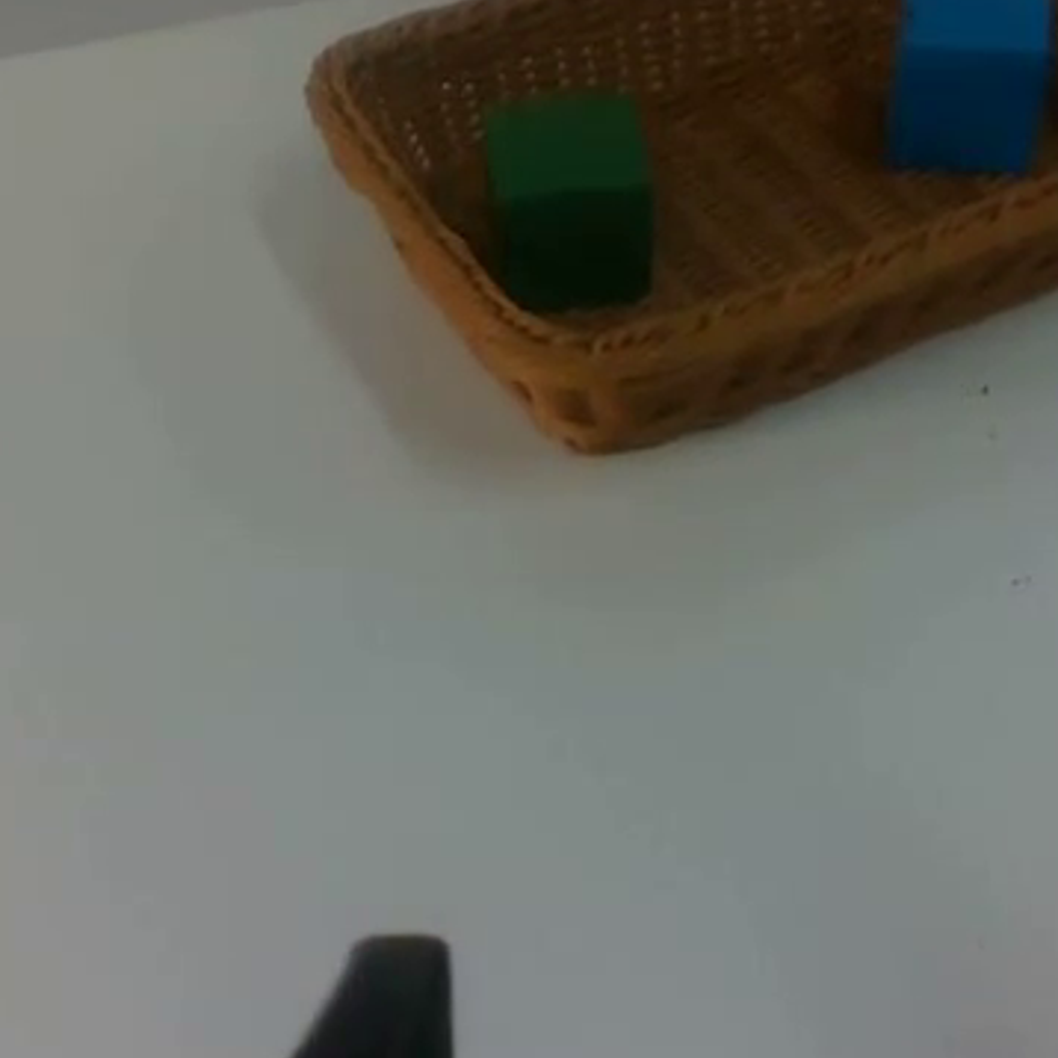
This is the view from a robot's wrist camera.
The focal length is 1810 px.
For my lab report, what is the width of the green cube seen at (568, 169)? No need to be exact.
Close to 5 cm.
